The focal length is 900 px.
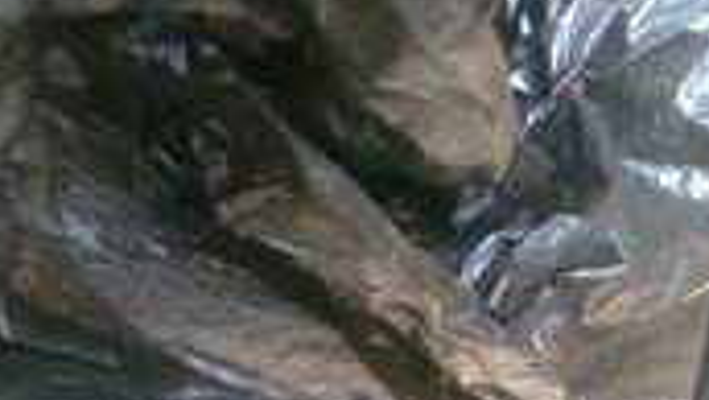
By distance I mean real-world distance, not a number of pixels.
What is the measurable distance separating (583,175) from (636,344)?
2.4 centimetres

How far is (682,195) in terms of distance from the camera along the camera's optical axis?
0.427 ft

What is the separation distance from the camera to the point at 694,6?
14.2cm

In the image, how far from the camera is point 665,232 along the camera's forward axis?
12.3 centimetres

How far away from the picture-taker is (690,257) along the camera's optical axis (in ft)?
0.41

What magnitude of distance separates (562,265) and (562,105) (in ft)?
0.10

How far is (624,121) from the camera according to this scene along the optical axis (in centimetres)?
13.5

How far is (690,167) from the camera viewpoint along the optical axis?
0.438ft

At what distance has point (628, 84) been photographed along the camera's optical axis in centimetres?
13.7

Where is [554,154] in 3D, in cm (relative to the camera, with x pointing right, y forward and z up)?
(2.6, 12.8, 0.6)

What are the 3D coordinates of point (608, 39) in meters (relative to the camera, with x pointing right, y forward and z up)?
(0.035, 0.141, 0.023)

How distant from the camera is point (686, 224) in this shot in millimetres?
126

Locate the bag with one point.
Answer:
(129,183)
